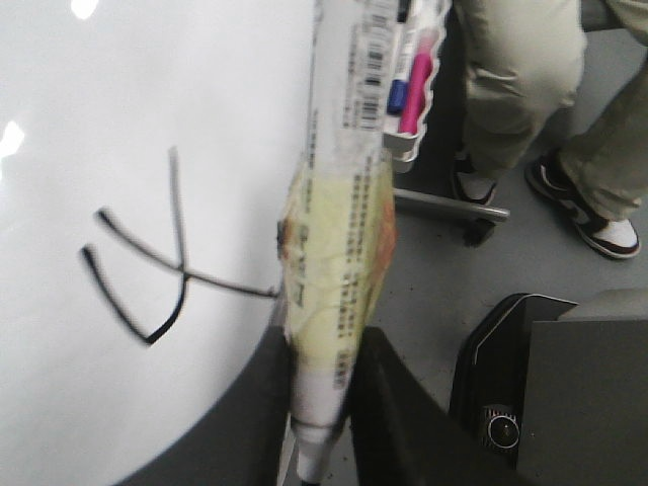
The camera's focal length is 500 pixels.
> How much greater is the camera distance to point 417,276 than to point 484,92, in millimetres?
By about 339 millimetres.
